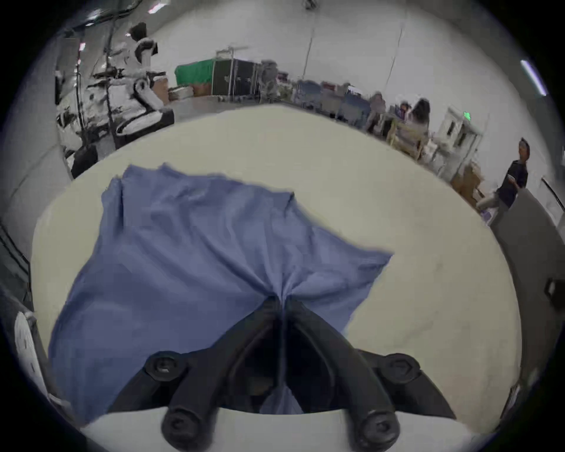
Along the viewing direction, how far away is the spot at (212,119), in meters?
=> 0.584
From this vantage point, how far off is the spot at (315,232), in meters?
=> 0.205
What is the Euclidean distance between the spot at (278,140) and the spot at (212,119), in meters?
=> 0.364
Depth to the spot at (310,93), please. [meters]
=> 2.364
